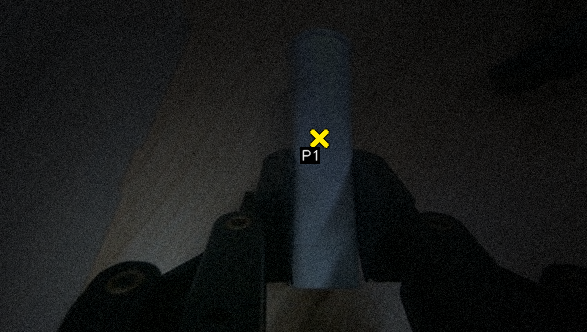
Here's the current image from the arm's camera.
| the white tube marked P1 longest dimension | 81mm. |
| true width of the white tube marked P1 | 18mm. |
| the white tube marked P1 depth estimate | 93mm. |
